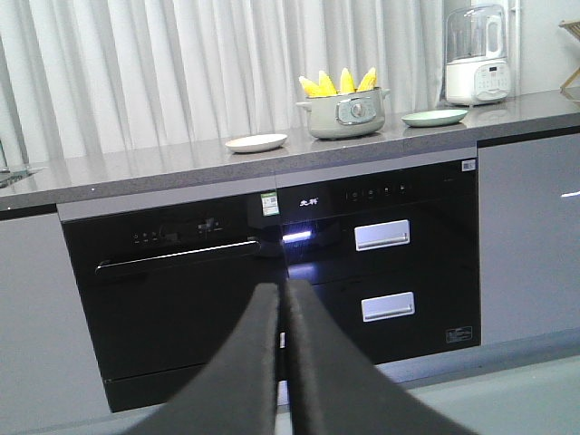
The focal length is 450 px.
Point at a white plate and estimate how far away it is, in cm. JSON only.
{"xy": [256, 141], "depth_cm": 147.2}
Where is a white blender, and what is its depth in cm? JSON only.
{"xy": [478, 54], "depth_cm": 175.5}
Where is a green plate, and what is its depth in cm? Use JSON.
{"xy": [434, 119], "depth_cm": 135.9}
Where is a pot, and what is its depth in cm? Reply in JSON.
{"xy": [349, 112], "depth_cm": 132.1}
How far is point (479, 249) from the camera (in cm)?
139.3
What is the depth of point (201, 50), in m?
1.770
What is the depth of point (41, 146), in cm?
180.7
